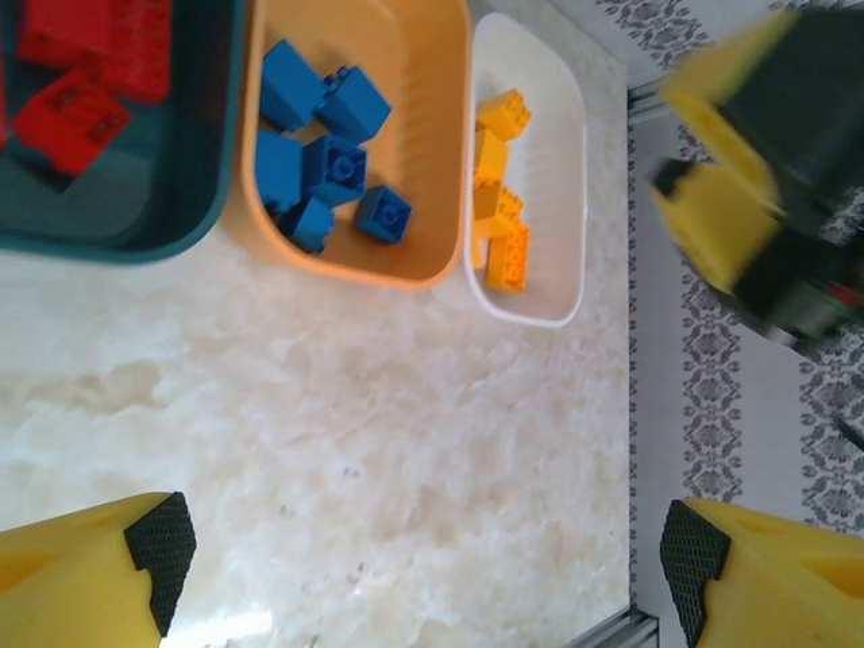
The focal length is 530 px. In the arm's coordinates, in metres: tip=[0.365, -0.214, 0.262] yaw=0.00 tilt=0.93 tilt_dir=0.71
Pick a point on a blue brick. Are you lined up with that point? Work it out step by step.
Blue brick: at (355, 111)
Where the gripper would land if lowered vertically: (78, 426)
Gap right in the image: about 0.136 m
Gap up in the image: about 0.201 m
Image right, in the arm's axes = (cos(yaw), sin(yaw)) = (cos(0.00), sin(0.00)) = (1.000, 0.000)
Image up, in the arm's axes = (-sin(yaw), cos(yaw)) = (0.000, 1.000)
Move = gap right * image right + gap up * image up = 0.136 * (1.000, 0.000) + 0.201 * (0.000, 1.000) = (0.136, 0.201) m
Goal = tip + move = (0.365, -0.214) + (0.136, 0.201) = (0.501, -0.013) m
Length of the move = sqrt(0.136^2 + 0.201^2) = 0.243 m
Lined up (within 0.02 m)? 0.243 >= 0.02, so no
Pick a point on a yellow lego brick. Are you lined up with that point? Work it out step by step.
Yellow lego brick: at (505, 114)
Where the gripper would land if lowered vertically: (78, 426)
Gap right in the image: about 0.289 m
Gap up in the image: about 0.253 m
Image right, in the arm's axes = (cos(yaw), sin(yaw)) = (cos(0.00), sin(0.00)) = (1.000, 0.000)
Image up, in the arm's axes = (-sin(yaw), cos(yaw)) = (0.000, 1.000)
Move = gap right * image right + gap up * image up = 0.289 * (1.000, 0.000) + 0.253 * (0.000, 1.000) = (0.289, 0.253) m
Goal = tip + move = (0.365, -0.214) + (0.289, 0.253) = (0.654, 0.039) m
Length of the move = sqrt(0.289^2 + 0.253^2) = 0.384 m
Lined up (within 0.02 m)? 0.384 >= 0.02, so no
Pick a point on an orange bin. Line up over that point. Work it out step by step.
Orange bin: at (409, 43)
Where the gripper would land if lowered vertically: (78, 426)
Gap right in the image: about 0.199 m
Gap up in the image: about 0.287 m
Image right, in the arm's axes = (cos(yaw), sin(yaw)) = (cos(0.00), sin(0.00)) = (1.000, 0.000)
Image up, in the arm's axes = (-sin(yaw), cos(yaw)) = (0.000, 1.000)
Move = gap right * image right + gap up * image up = 0.199 * (1.000, 0.000) + 0.287 * (0.000, 1.000) = (0.199, 0.287) m
Goal = tip + move = (0.365, -0.214) + (0.199, 0.287) = (0.564, 0.073) m
Length of the move = sqrt(0.199^2 + 0.287^2) = 0.349 m
Lined up before the move (within 0.02 m)? 0.349 >= 0.02, so no
